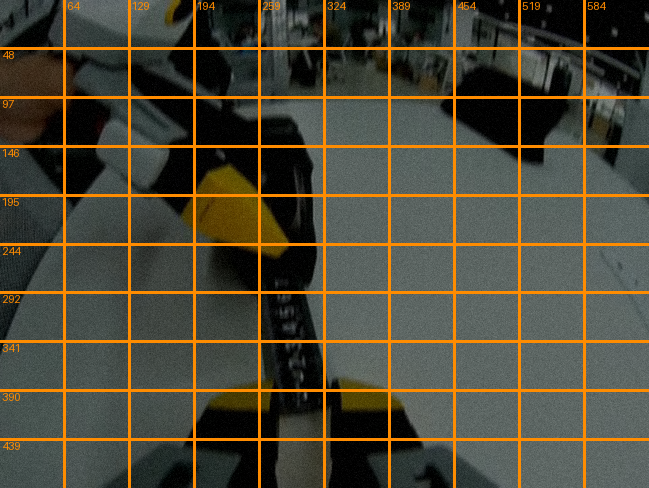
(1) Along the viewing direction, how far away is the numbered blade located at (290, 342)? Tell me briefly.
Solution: About 12.6 cm.
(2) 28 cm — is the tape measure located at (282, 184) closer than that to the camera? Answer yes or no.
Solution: yes
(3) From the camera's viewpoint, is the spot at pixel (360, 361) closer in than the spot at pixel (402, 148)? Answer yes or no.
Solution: yes
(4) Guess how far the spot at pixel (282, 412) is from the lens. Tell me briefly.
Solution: 10.4 cm.
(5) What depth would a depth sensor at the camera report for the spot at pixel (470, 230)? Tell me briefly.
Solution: Roughly 24.1 cm from the viewpoint.
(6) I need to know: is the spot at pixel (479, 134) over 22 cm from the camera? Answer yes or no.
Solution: yes
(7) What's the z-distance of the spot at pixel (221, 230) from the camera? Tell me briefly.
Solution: Close to 13.2 cm.
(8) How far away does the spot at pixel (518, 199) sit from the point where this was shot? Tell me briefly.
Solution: 28.9 cm.
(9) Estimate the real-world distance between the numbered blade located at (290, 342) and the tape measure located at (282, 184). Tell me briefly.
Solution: ~8.5 cm
